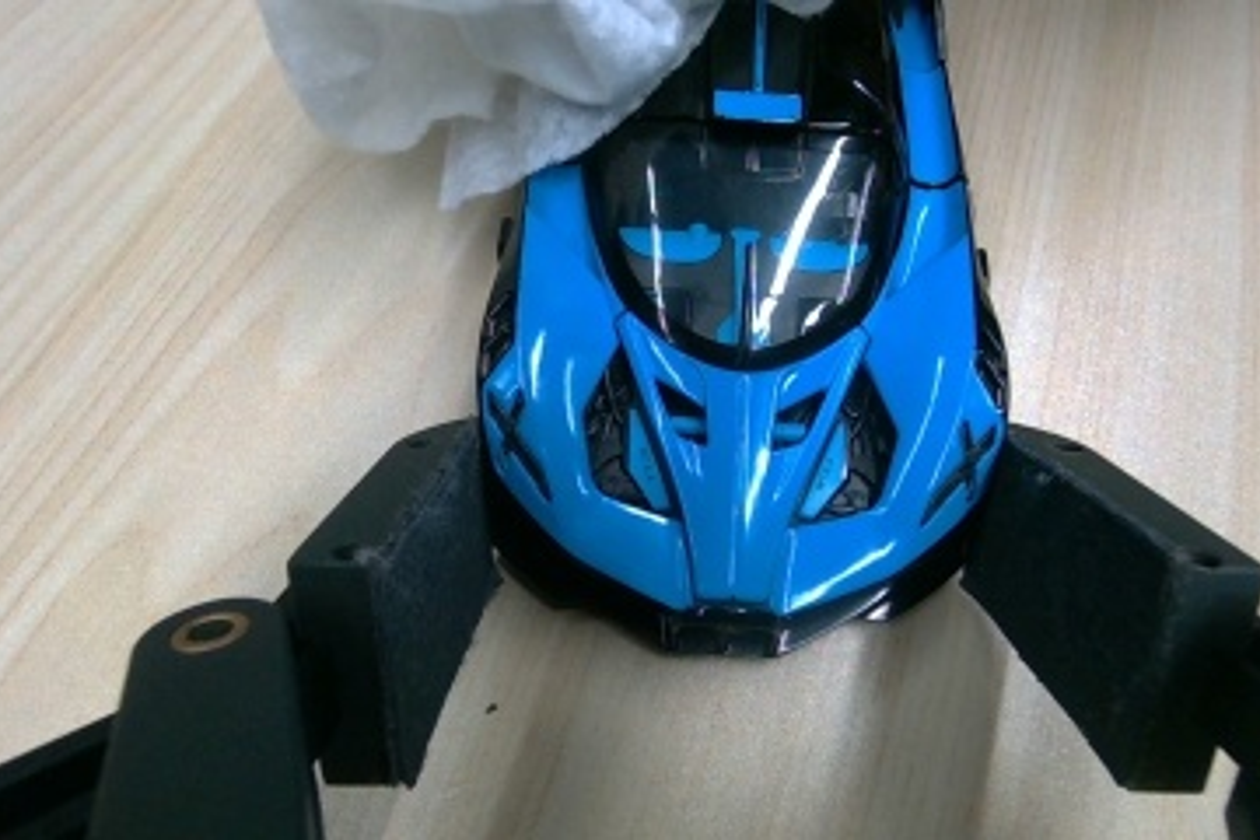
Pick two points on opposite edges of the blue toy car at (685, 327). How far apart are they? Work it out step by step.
True size ~ 6.0 cm
Edges: (484, 327), (995, 327)
Size in the image = 995 - 484 = 511 px
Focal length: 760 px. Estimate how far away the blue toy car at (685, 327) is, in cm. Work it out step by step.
Depth = focal length * true size / size in the image = 760 * 6.0 / 511 = 8.9 cm
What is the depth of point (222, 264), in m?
0.129
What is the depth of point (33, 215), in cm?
13.2
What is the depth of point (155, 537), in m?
0.110
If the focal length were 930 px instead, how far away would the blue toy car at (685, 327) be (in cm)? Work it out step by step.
Depth = focal length * true size / size in the image = 930 * 6.0 / 511 = 10.9 cm
